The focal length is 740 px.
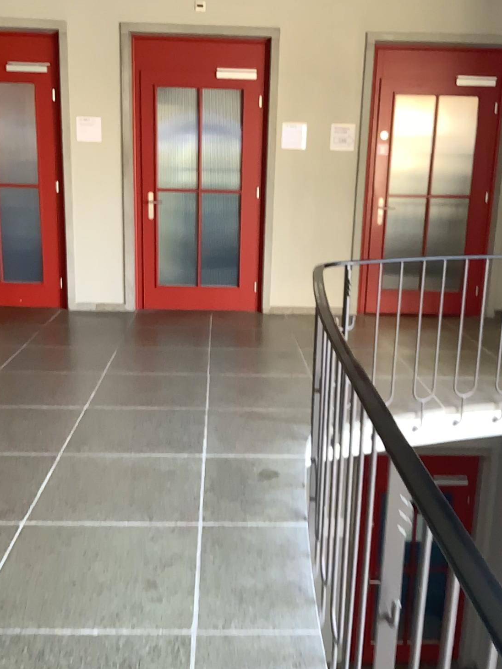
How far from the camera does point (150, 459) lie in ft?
11.6

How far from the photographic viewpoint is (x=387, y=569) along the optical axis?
146 cm

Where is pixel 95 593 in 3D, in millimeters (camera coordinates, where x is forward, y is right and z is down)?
(2445, -513, 860)

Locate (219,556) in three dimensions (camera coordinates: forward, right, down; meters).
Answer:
(2.69, -0.11, 0.81)

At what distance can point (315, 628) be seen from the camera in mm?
2294

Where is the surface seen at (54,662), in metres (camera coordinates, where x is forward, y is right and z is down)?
(2.11, -0.56, 0.94)

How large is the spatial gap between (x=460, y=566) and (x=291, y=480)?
228cm

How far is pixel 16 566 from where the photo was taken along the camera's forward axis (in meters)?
2.59

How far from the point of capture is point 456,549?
110 cm

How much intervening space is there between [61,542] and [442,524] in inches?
75.6

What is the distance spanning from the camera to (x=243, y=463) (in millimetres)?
3519

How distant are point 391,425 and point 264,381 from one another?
319 centimetres

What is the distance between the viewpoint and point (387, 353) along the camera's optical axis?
14.6 feet

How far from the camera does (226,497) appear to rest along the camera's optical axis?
316 cm

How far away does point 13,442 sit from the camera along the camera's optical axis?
3661mm
